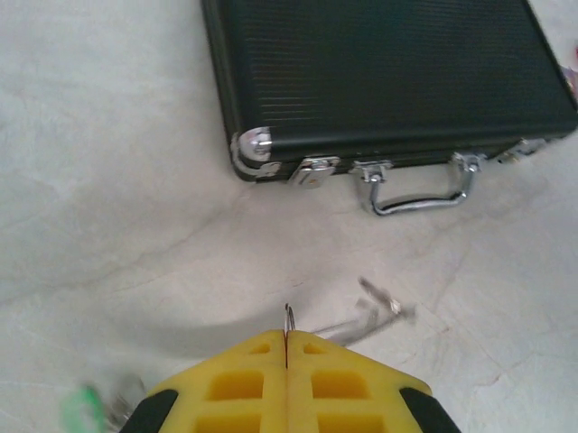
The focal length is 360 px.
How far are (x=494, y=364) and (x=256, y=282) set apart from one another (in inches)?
7.91

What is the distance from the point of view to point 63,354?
20.6 centimetres

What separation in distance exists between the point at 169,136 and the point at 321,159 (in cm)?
11.6

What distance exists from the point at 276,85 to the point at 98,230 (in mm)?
149

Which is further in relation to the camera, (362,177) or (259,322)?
(362,177)

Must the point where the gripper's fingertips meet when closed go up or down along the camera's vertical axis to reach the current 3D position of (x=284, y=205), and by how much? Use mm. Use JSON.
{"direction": "up", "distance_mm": 45}

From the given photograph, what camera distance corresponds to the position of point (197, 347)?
0.741 ft

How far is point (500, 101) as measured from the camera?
27.6 cm

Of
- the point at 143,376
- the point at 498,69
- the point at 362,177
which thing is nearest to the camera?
the point at 143,376

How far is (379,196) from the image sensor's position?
29.6cm

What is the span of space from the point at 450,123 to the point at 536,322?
0.623 ft

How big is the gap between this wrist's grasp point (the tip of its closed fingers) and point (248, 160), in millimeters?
148

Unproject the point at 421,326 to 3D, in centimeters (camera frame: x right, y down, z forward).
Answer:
(10.6, 8.3, 27.1)

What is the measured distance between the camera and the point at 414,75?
260 mm

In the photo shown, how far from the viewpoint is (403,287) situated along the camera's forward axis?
27.7 cm

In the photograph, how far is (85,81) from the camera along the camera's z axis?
26.0cm

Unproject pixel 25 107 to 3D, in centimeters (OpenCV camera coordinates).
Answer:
(-17.9, -7.6, 24.3)

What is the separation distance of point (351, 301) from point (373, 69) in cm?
16.9

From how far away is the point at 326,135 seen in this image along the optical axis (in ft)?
0.735

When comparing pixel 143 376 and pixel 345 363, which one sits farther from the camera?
pixel 143 376

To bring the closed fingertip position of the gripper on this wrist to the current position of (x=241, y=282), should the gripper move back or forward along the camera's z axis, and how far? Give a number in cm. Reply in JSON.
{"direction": "forward", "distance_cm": 15.3}

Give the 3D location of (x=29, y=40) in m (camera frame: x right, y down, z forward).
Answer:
(-0.187, -0.131, 0.259)

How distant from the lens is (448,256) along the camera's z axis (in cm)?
29.6

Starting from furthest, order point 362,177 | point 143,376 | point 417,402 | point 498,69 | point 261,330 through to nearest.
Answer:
point 498,69, point 362,177, point 261,330, point 143,376, point 417,402

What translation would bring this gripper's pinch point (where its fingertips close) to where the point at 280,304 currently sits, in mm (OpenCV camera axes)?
(-3, 25, 155)

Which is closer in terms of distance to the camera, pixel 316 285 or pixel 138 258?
pixel 138 258

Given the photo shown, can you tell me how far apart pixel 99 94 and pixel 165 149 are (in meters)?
0.064
